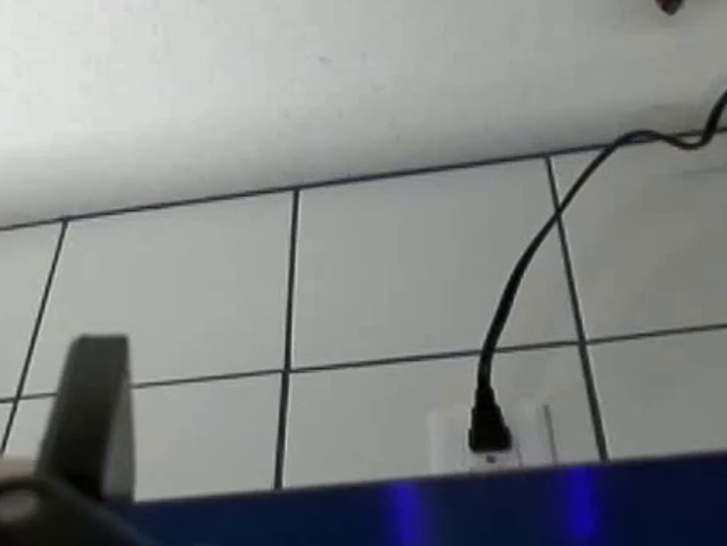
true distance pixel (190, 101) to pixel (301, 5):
124 millimetres
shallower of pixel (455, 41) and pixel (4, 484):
pixel (4, 484)
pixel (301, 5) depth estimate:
911 millimetres
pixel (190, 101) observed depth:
968 millimetres
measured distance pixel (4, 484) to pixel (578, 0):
845 millimetres
